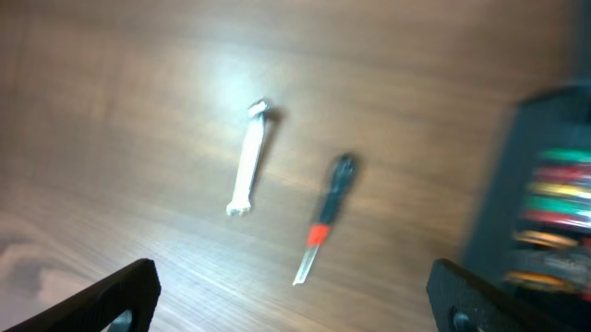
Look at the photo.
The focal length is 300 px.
pixel (276, 274) depth (from camera)	331 millimetres
depth of pixel (206, 60)	337 millimetres
depth to pixel (264, 140)	326 millimetres
pixel (150, 170) z distance from camera	359 millimetres
